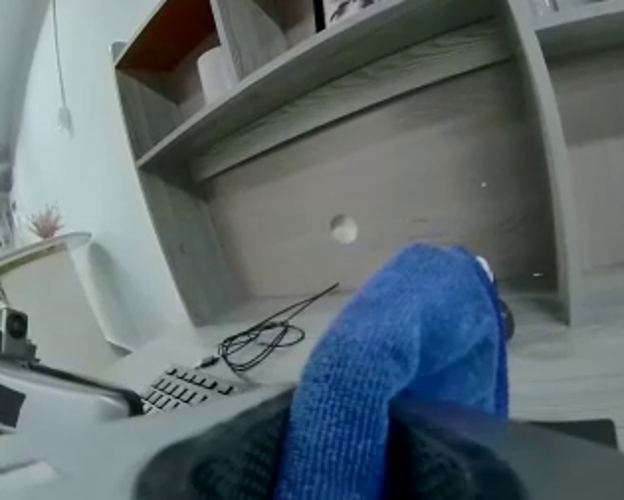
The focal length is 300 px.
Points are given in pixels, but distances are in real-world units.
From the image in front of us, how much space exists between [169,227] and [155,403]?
1.186ft

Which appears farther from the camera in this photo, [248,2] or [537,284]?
[248,2]

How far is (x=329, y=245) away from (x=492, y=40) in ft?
1.27

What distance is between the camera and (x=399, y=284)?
0.09 m

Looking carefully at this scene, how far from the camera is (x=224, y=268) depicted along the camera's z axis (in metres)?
0.67

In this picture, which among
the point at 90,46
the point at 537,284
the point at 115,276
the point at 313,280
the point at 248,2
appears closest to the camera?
the point at 537,284

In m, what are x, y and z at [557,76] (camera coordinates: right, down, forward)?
(0.287, -0.204, 0.252)

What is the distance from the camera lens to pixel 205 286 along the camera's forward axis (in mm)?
621

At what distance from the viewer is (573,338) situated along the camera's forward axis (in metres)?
0.21

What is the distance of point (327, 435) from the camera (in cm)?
6.7

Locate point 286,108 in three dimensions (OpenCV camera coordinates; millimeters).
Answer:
(-44, -224, 446)

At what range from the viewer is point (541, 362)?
0.675 ft

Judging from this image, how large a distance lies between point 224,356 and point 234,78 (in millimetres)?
374

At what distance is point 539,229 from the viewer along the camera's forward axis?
32.2 centimetres

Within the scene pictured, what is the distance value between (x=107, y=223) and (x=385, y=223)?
1248mm

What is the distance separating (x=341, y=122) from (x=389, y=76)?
3.98 inches

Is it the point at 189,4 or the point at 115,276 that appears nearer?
the point at 189,4

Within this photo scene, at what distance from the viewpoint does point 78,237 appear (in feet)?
3.54

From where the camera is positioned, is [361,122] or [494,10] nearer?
[494,10]

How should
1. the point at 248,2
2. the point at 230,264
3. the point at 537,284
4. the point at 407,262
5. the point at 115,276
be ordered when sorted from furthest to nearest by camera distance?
1. the point at 115,276
2. the point at 230,264
3. the point at 248,2
4. the point at 537,284
5. the point at 407,262

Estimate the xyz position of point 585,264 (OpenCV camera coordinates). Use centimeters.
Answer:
(35.3, 2.4, 29.8)

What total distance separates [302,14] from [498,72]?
12.20 inches

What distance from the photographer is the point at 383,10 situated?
0.737 ft
